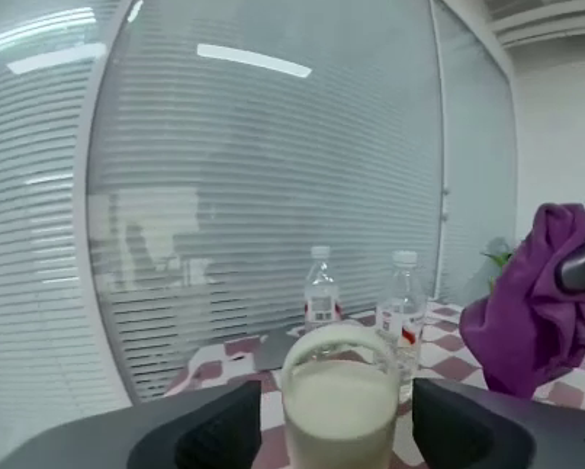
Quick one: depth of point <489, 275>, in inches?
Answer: I'd estimate 38 in.
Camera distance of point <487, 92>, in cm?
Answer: It's roughly 96 cm from the lens.
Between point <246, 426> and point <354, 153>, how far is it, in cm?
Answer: Estimated: 68 cm.
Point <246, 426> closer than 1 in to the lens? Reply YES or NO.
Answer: NO.
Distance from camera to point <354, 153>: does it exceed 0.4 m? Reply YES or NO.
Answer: YES.
